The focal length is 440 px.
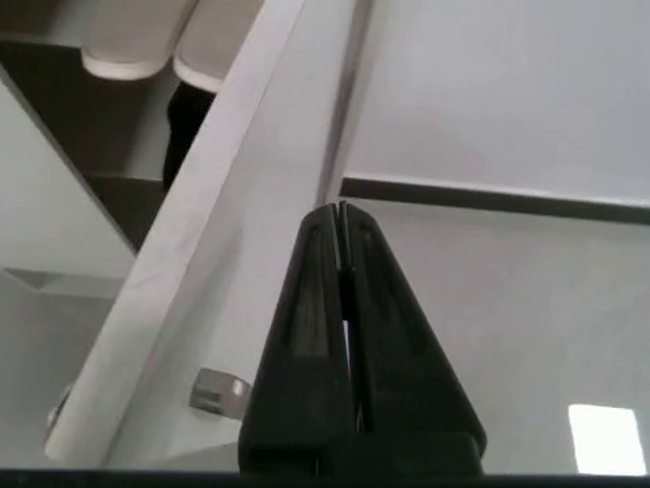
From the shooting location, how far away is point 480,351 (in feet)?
2.983

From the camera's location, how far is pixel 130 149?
64.8 cm

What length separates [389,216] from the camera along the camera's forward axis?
974 mm

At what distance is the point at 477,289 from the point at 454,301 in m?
0.059

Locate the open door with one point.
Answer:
[180, 285]

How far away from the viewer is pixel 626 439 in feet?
2.916

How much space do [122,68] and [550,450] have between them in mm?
957

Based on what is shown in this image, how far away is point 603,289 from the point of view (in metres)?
0.978

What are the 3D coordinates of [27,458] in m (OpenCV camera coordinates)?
(-0.532, 0.384, 0.764)

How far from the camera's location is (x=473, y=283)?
95.1 centimetres

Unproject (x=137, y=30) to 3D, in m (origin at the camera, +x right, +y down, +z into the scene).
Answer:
(-0.169, -0.192, 0.388)

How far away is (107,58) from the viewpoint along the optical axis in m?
0.376

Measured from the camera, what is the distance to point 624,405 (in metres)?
0.908

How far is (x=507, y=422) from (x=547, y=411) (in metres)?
0.088

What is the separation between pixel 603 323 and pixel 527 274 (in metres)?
0.184
